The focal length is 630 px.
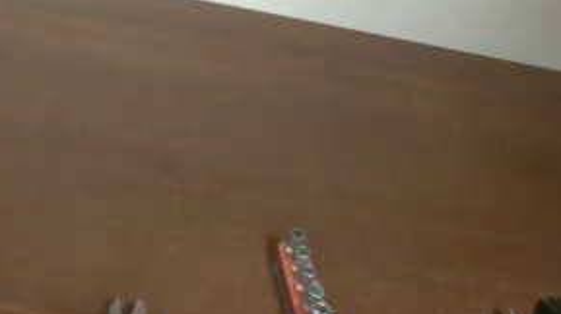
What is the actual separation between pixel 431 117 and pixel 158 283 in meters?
0.30

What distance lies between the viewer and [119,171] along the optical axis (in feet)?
1.25

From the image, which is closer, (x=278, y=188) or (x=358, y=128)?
(x=278, y=188)

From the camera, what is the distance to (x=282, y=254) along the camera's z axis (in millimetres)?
345

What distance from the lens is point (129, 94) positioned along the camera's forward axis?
1.476 ft

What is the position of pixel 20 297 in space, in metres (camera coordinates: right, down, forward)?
(-0.122, 0.066, 0.291)

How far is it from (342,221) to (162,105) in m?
0.15

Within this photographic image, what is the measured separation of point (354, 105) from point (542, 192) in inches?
5.99

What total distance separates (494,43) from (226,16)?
28.4cm

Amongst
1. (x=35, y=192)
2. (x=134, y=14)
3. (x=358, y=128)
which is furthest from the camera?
(x=134, y=14)

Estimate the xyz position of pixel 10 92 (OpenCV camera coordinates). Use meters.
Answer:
(-0.185, -0.044, 0.416)

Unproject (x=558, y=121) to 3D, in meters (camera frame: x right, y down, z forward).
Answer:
(0.248, -0.034, 0.587)

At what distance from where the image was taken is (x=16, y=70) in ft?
1.43

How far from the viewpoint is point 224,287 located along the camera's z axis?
330 mm

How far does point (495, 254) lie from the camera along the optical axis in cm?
40.9

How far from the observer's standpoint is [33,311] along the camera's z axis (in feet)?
0.94

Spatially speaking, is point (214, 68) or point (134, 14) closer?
point (214, 68)

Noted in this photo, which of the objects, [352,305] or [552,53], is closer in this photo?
[352,305]

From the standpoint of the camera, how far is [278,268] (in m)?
0.35

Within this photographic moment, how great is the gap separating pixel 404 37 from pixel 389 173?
25.3 centimetres

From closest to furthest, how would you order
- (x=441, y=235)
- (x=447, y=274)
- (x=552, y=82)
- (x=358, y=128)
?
(x=447, y=274) → (x=441, y=235) → (x=358, y=128) → (x=552, y=82)

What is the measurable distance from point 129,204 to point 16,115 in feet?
0.35

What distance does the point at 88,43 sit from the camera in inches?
19.38
